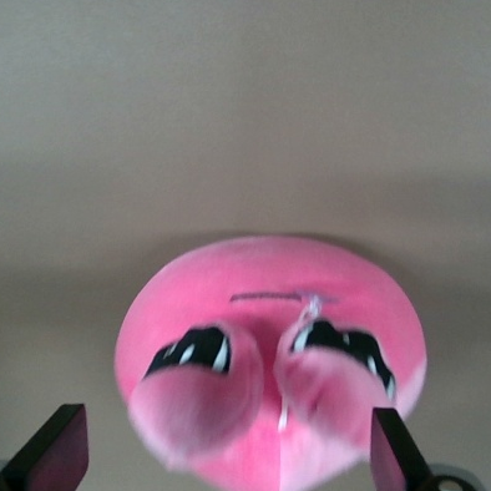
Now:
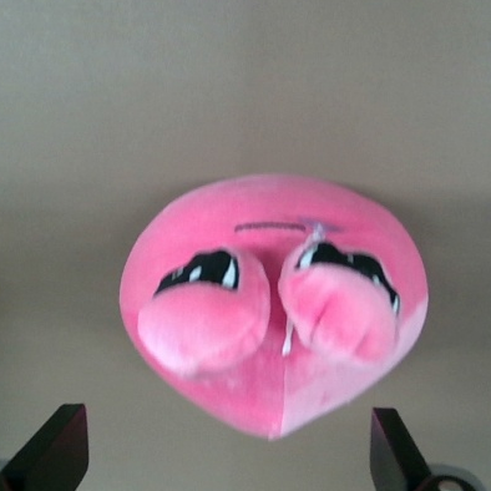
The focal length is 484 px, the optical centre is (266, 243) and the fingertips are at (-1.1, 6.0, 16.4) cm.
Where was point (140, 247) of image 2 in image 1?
[135, 311]
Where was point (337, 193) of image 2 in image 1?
[333, 257]
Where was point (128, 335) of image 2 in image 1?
[123, 401]
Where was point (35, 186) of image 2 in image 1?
[31, 240]
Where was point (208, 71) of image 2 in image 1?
[204, 132]
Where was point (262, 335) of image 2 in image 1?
[254, 417]
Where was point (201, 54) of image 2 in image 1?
[196, 115]
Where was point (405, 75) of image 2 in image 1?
[402, 134]
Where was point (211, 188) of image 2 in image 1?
[207, 252]
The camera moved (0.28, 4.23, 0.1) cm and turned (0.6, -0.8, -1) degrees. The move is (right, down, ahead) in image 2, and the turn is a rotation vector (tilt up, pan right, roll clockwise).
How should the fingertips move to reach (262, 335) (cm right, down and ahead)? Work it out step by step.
In image 1: (254, 417)
Lens distortion: small
Without the rotation = (254, 417) rotated by (-0.6, 0.8, 1) degrees = (258, 423)
Parallax in y = 423 - 335 = 88 px
Pixels from centre = 423 - 243 = 180 px
Depth = (focal length × move down - pixels from centre × move ahead) / parallax = (484 × 4.23 - 180 × 0.1) / 88 = (2047.32 - 18) / 88 = 2029.32 / 88 = 23.1 cm
Right of the camera = (x - centre x) × depth / focal length = (262 - 266) × 23.1 / 484 = -0.2 cm
Down from the camera = (y - centre y) × depth / focal length = (335 - 243) × 23.1 / 484 = 4.4 cm
Offset = (right, down, depth) - fingertips = (-0.2, 4.4, 23.1) - (-1.1, 6.0, 16.4) = (0.9, -1.6, 6.7) cm
Would the fingertips close on that exact spot? no
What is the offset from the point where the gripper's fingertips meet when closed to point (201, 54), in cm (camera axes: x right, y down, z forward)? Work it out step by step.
In image 1: (196, 115)
Lens distortion: small
Without the rotation = (196, 115) rotated by (-0.6, 0.8, 1) degrees = (205, 120)
Parallax in y = 120 - 54 = 66 px
Pixels from centre = 120 - 243 = -123 px
Depth = (focal length × move down - pixels from centre × move ahead) / parallax = (484 × 4.23 - (-123) × 0.1) / 66 = (2047.32 - (-12.3)) / 66 = 2059.62 / 66 = 31.2 cm
Right of the camera = (x - centre x) × depth / focal length = (201 - 266) × 31.2 / 484 = -4.2 cm
Down from the camera = (y - centre y) × depth / focal length = (54 - 243) × 31.2 / 484 = -12.2 cm
Offset = (right, down, depth) - fingertips = (-4.2, -12.2, 31.2) - (-1.1, 6.0, 16.4) = (-3.1, -18.2, 14.8) cm
Would the fingertips close on that exact spot? no
